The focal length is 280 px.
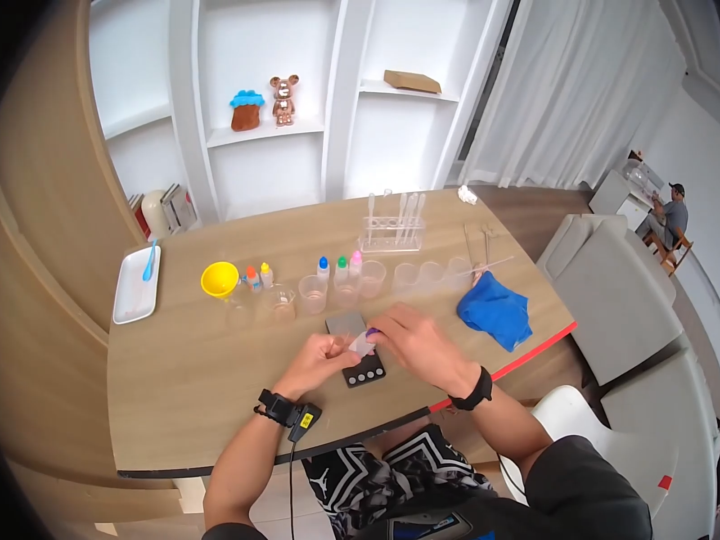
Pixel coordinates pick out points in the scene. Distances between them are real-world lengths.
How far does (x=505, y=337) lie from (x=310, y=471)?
20.57 inches

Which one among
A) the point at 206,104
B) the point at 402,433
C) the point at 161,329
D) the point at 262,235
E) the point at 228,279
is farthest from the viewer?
the point at 206,104

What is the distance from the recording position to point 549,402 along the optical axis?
2.266ft

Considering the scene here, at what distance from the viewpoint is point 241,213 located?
1.70 m

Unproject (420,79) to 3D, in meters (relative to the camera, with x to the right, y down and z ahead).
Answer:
(0.302, -1.045, 1.230)

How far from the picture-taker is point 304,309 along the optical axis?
20.71 inches

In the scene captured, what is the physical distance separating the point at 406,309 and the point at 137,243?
1.07 metres

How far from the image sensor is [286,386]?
0.38 m

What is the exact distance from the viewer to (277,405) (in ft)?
1.18

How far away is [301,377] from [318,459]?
275mm

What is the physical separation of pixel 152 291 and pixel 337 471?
55.5 centimetres

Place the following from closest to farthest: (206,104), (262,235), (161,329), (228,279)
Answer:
(228,279) → (161,329) → (262,235) → (206,104)

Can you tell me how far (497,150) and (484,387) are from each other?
6.633 feet

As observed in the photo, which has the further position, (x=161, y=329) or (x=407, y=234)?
(x=407, y=234)

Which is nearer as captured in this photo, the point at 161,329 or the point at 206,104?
the point at 161,329

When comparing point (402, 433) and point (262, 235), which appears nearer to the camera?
point (402, 433)

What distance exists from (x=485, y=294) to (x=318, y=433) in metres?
0.46

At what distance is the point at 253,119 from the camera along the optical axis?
3.865ft

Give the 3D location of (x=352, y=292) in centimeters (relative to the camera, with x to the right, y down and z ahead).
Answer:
(-1.5, 4.5, 55.5)

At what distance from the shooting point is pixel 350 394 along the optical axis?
1.439 feet

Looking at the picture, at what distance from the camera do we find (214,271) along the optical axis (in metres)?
0.40

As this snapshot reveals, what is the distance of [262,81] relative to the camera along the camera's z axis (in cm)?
116.2

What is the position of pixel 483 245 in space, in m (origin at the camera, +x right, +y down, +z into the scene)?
(0.342, -0.069, 0.716)
